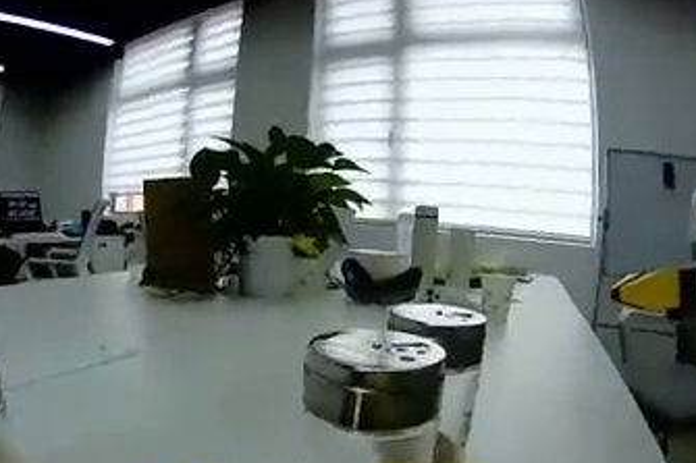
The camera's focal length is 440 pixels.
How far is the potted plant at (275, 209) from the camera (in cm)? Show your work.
Real span ≈ 29.9 cm
Endpoints: (215, 231), (350, 184)
Span in pixels = √((350 − 215)² + (231 − 184)²) = 143 px
Distance from the camera = focal length × real span / span in pixels = 440 × 29.9 / 143 = 92.0 cm
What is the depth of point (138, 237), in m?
3.24
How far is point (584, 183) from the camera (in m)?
1.89
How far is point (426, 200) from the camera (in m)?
2.35
